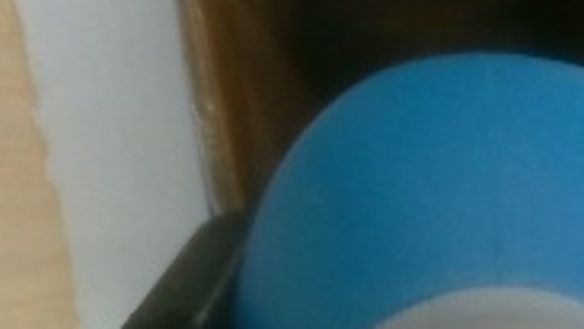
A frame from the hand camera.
the spot at x=74, y=266 to the spot at x=193, y=65 dist (centimetres) = 22.8
camera depth of the spot at x=193, y=65 (centimetres) = 14.3
the spot at x=7, y=298 camera range (centimetres) = 36.1
real distance the spot at x=7, y=298 to the spot at x=148, y=119 (centimetres) = 12.1
the spot at x=74, y=266 camera depth (centimetres) = 34.3
estimated depth of the spot at x=11, y=59 (centimetres) = 34.4
